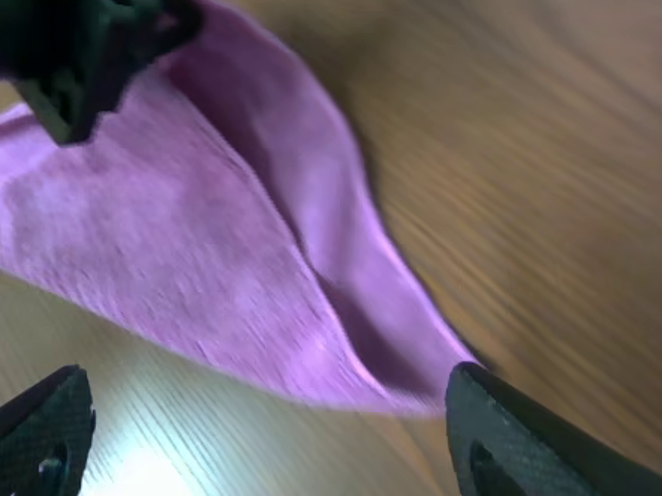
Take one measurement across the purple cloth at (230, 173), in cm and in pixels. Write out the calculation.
Physical size ~ 18.7 cm
Opposite edges: (151, 341), (289, 51)
Size in pixels = sqrt((289 - 151)**2 + (341 - 51)**2) = 321 px
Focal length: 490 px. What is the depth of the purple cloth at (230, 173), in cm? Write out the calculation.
Distance from the camera = focal length * physical size / size in pixels = 490 * 18.7 / 321 = 28.5 cm
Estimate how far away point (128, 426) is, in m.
0.264
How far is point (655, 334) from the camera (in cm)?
21.1
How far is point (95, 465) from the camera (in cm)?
26.2
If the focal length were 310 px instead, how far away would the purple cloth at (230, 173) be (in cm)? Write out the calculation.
Distance from the camera = focal length * physical size / size in pixels = 310 * 18.7 / 321 = 18.1 cm
